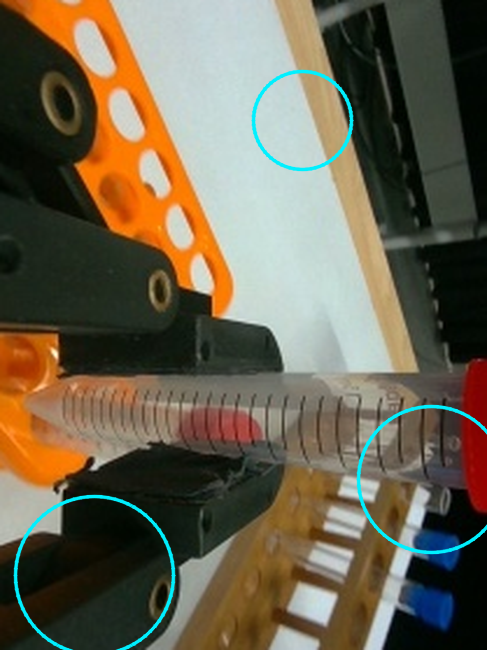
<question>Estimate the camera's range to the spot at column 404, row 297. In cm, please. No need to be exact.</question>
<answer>Roughly 227 cm.</answer>
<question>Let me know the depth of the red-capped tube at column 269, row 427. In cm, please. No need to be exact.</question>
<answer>Roughly 7 cm.</answer>
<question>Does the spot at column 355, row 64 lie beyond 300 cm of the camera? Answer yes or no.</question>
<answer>No.</answer>
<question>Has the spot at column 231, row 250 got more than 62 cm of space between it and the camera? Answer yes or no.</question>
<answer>No.</answer>
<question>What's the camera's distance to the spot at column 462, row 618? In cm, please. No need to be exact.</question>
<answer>Roughly 92 cm.</answer>
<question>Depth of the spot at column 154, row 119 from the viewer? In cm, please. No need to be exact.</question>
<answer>Roughly 20 cm.</answer>
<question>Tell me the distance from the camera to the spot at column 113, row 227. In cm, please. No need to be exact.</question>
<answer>Roughly 18 cm.</answer>
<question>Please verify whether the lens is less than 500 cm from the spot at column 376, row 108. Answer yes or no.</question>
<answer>Yes.</answer>
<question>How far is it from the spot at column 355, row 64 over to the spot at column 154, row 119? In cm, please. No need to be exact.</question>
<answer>Roughly 192 cm.</answer>
